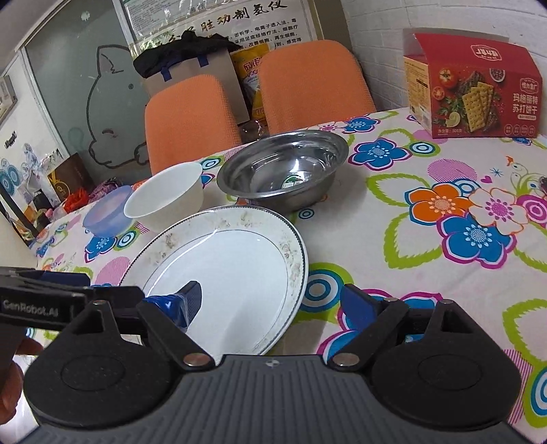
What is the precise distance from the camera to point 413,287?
6.29 inches

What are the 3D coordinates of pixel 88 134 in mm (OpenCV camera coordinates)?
(-1209, -581, 1271)

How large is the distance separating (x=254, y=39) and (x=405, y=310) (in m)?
1.322

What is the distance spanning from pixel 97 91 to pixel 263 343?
1.670 metres

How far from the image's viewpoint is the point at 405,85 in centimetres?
69.5

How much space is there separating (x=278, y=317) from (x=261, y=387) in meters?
0.117

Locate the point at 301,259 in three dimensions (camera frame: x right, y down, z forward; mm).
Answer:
(19, 25, 175)

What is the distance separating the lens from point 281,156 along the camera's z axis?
0.305m

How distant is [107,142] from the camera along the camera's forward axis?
1329 millimetres

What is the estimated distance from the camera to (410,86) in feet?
1.102

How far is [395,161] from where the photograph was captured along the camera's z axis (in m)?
0.283

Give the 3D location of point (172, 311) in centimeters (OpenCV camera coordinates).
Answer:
(-4.2, 3.7, 9.6)

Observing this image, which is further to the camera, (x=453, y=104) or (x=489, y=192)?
(x=453, y=104)

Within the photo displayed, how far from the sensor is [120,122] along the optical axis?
126.1 cm

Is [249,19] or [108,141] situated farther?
[108,141]

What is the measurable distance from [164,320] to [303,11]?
1363mm

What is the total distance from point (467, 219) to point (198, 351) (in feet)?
0.775

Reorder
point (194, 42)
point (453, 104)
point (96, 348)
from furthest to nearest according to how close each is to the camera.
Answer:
point (194, 42), point (453, 104), point (96, 348)

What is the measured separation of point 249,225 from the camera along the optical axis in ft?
0.773

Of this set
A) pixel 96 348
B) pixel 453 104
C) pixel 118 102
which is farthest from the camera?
pixel 118 102

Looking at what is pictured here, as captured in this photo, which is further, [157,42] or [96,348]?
[157,42]

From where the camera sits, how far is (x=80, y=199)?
124.0 centimetres

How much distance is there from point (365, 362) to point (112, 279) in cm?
30.5
